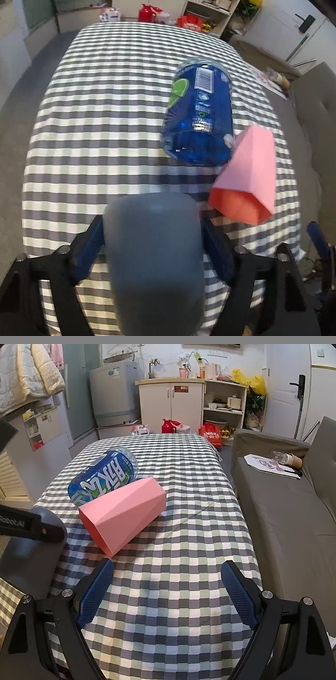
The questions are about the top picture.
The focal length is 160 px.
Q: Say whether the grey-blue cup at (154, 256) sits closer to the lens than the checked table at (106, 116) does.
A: yes
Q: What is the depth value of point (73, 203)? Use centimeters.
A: 12.6 centimeters
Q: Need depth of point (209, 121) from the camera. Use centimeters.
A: 11.2 centimeters
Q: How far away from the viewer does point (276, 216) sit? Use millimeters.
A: 182 millimeters
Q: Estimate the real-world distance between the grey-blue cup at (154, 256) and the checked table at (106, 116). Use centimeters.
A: 14.9 centimeters
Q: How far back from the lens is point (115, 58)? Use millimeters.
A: 198 millimeters
